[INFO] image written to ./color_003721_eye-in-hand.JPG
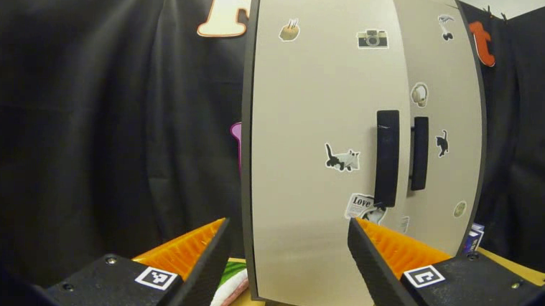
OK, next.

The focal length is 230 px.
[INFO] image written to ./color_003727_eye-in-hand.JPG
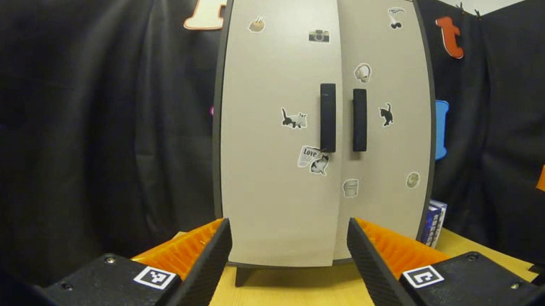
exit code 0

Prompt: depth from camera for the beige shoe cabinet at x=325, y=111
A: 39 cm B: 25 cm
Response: A

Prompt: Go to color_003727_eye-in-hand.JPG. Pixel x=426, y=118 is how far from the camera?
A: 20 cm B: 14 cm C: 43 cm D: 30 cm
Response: C

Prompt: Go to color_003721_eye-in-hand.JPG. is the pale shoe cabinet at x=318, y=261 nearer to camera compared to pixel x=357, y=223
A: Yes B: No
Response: B

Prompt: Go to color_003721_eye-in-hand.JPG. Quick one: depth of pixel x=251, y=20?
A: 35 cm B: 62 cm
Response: A

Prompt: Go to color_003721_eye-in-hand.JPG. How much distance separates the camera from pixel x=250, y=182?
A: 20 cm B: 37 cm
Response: B

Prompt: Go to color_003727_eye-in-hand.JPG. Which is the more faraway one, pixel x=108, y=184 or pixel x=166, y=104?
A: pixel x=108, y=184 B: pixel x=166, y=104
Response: B

